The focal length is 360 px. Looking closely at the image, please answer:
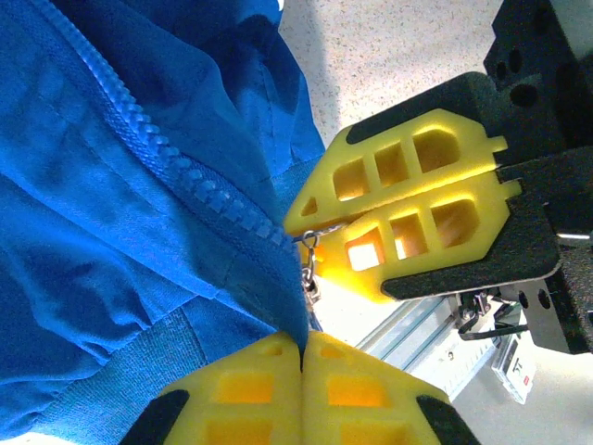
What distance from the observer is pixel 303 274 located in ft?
0.308

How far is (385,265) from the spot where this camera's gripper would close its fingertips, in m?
0.032

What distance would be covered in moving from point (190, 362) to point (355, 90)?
0.272 m

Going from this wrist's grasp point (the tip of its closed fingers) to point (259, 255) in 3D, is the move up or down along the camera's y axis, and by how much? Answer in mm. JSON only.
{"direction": "up", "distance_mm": 25}

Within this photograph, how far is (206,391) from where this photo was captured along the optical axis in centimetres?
6.4

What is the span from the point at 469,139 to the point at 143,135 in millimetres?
86

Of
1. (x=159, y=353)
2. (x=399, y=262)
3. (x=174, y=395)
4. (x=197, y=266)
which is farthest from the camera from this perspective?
(x=159, y=353)

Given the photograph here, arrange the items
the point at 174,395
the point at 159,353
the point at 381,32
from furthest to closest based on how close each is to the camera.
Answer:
the point at 381,32 > the point at 159,353 > the point at 174,395

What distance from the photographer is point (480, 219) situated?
83 millimetres

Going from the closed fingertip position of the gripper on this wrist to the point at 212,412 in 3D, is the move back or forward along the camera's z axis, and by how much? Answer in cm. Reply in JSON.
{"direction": "back", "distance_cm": 3.4}

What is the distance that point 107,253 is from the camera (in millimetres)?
139

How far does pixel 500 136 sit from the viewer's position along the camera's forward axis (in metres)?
0.082

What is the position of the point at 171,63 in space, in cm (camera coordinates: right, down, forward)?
(-5.1, -6.4, 14.6)

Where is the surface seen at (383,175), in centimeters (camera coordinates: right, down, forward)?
(2.4, -1.3, 9.9)

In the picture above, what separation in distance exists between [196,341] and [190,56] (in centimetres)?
11.7

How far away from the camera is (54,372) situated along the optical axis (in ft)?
0.458

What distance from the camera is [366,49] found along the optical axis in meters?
0.333

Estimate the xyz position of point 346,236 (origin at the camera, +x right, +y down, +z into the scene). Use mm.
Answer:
(14, 4, 99)

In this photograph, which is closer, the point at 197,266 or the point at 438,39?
the point at 197,266

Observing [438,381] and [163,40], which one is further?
[438,381]

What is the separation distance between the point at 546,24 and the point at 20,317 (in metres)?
0.198

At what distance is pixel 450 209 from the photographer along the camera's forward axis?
8.9 centimetres

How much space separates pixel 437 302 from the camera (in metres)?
0.394

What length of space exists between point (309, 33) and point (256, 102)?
0.115 metres

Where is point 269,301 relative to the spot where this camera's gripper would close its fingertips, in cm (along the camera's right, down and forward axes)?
(-0.9, -1.2, 0.6)

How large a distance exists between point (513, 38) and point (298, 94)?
6.47 inches

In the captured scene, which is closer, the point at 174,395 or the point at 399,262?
the point at 174,395
